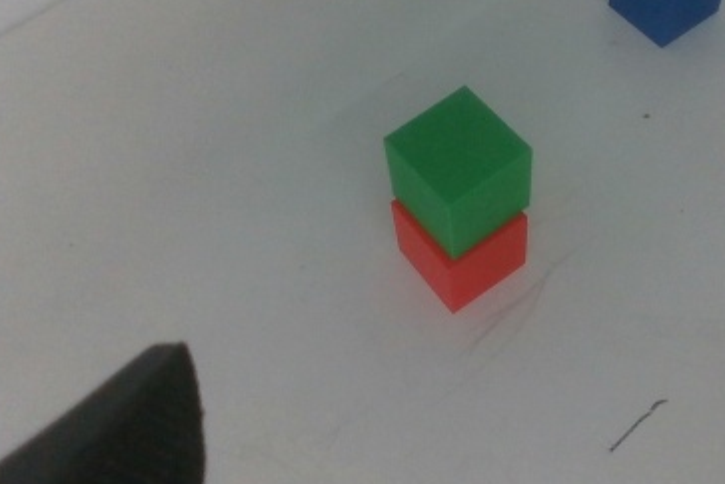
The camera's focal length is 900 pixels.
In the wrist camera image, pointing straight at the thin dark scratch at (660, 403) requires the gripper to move down.
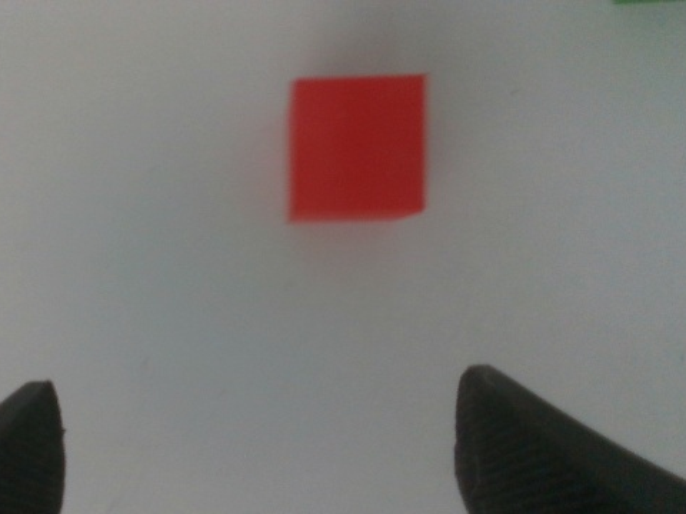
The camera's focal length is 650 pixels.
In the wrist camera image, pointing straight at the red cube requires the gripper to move up.
